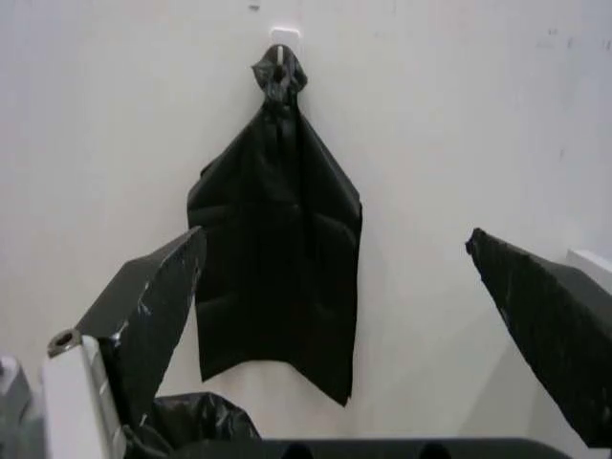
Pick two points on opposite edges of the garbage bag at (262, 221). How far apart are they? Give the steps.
True size ≈ 26.9 cm
Edge pixels: (188, 217), (360, 228)
Size in the image = √((360 - 188)² + (228 - 217)²) = 172 px
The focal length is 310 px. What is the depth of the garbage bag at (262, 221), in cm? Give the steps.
Distance = focal length · true size / size in the image = 310 · 26.9 / 172 = 48.5 cm
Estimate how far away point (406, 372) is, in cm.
59.2
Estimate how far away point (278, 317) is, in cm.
57.7
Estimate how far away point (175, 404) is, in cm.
40.1
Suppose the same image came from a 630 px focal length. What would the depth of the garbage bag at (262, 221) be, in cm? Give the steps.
Distance = focal length · true size / size in the image = 630 · 26.9 / 172 = 98.5 cm
